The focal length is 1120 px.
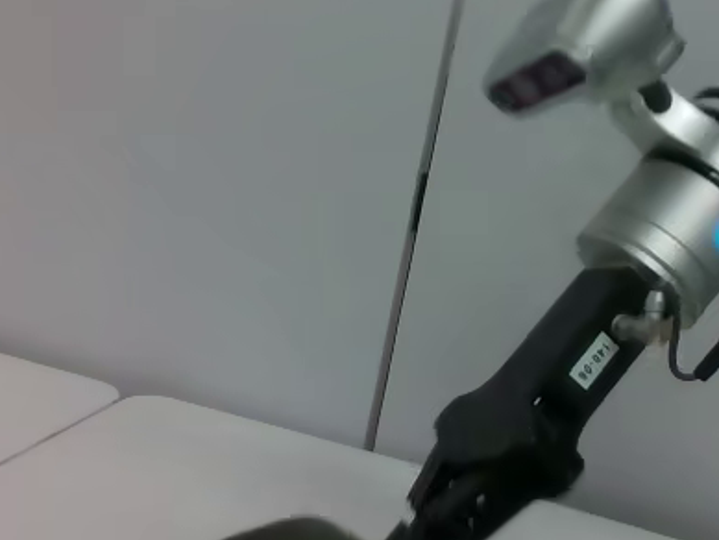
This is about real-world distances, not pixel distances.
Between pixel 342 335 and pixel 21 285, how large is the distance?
0.250 metres

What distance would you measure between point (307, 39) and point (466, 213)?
0.161 m

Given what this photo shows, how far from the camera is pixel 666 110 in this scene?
1.523 feet

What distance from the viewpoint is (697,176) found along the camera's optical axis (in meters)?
0.456

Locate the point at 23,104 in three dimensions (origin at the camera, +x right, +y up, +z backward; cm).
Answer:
(-24.4, 12.1, -82.8)

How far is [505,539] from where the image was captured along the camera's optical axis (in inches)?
27.25

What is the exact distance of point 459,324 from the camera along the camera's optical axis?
0.768m

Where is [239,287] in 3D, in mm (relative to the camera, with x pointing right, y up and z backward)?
(-86, -12, -807)

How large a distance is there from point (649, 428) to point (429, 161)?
0.230 meters

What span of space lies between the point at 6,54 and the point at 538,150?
0.392 m

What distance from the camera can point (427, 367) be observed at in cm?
77.9

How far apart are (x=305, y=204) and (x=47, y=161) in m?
0.199

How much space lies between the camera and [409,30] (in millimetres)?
744

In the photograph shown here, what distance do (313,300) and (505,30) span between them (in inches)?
9.01

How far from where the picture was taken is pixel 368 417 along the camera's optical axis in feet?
2.609

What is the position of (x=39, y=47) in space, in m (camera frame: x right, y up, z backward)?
(-0.230, 0.161, -0.818)

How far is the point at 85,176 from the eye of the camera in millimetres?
824

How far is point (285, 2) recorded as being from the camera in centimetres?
76.3
